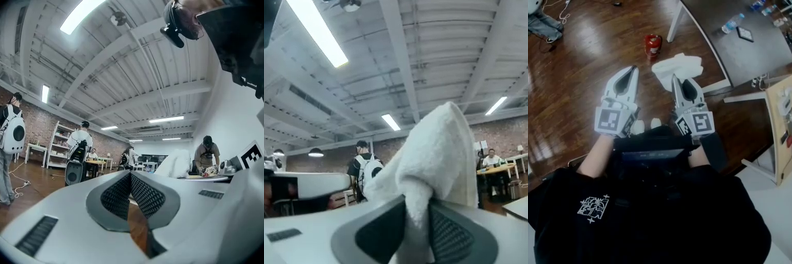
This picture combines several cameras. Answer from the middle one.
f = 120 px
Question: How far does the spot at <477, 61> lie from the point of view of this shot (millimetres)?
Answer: around 2074 millimetres

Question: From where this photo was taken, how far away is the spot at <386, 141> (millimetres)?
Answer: around 4898 millimetres

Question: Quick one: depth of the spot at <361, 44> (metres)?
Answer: around 1.745 metres

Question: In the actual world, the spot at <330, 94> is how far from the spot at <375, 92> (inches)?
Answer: around 41.9 inches

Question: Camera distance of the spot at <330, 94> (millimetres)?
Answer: around 2795 millimetres

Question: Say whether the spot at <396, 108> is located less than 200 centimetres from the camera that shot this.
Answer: no

